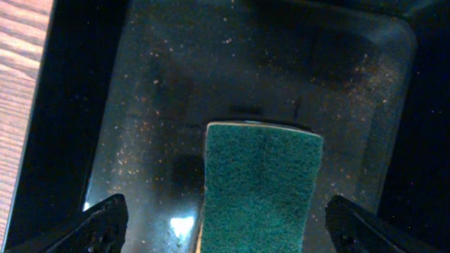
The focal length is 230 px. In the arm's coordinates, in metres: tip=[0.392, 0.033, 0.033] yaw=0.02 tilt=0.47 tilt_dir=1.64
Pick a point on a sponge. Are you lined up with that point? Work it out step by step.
Sponge: pixel (259, 183)
Spot straight below the gripper: (225, 198)
Error right in the picture ≈ 0.016 m
Error up in the picture ≈ 0.008 m
Picture right, in the arm's axes = (cos(yaw), sin(yaw)) = (cos(0.02), sin(0.02)) = (1.000, 0.020)
Picture up, in the arm's axes = (-sin(yaw), cos(yaw)) = (-0.020, 1.000)
Move = error right × picture right + error up × picture up = 0.016 × (1.000, 0.020) + 0.008 × (-0.020, 1.000) = (0.016, 0.008) m
New position = tip + move = (0.392, 0.033) + (0.016, 0.008) = (0.408, 0.041) m
Length of the move = √(0.016² + 0.008²) = 0.018 m
Lined up (within 0.02 m)? 0.018 < 0.02, so yes
